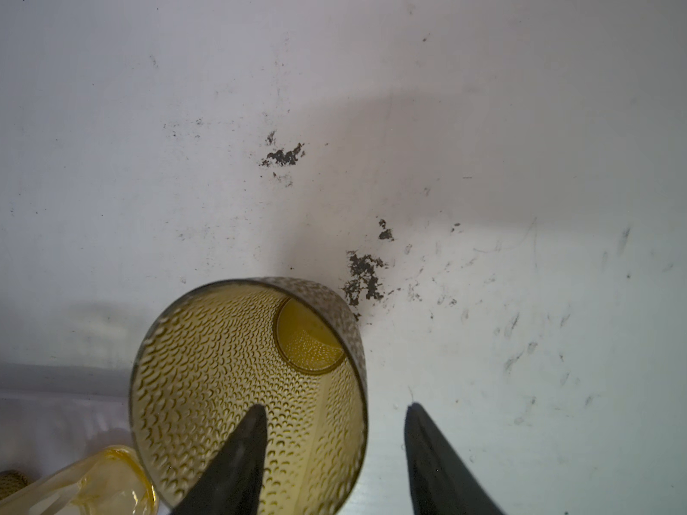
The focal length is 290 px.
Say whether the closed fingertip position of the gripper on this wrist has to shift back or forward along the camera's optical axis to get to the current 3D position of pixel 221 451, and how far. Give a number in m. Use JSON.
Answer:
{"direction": "back", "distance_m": 0.022}

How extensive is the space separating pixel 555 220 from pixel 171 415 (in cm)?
20.5

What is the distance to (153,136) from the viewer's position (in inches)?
7.64

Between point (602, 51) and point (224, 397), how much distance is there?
257mm

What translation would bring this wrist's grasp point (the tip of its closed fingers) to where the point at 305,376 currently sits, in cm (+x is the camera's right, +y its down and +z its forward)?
(-2.0, 1.9, 8.3)

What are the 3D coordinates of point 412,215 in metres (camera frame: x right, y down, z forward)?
(0.042, -0.024, 0.175)

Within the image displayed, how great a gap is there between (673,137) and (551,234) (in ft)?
0.25

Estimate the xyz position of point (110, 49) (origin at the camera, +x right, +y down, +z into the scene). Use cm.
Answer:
(-16.5, -13.7, 19.7)

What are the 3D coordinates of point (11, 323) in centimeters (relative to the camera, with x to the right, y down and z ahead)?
(-24.7, 4.6, 21.0)

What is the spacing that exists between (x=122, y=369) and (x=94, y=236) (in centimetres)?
9.0

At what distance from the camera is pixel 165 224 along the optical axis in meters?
0.19

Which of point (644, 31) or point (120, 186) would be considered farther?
point (120, 186)

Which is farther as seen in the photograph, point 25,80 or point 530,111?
point 25,80

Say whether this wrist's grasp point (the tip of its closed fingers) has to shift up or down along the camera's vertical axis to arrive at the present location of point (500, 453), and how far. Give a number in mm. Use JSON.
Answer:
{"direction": "down", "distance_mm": 58}

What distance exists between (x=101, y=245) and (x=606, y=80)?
0.33 meters

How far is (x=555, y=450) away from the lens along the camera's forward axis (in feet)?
0.55

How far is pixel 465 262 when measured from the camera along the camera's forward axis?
6.78 inches

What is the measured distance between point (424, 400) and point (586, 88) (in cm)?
19.0

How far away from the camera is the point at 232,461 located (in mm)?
69

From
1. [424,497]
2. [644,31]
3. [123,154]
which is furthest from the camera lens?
[123,154]

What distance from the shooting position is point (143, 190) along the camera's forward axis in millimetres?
196

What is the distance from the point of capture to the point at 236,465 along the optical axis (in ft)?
0.23

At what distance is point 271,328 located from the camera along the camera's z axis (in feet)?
0.59

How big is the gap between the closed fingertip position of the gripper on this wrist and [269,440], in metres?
0.05

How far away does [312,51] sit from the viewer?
0.592 feet

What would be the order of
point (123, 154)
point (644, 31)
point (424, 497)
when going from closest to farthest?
point (424, 497) → point (644, 31) → point (123, 154)
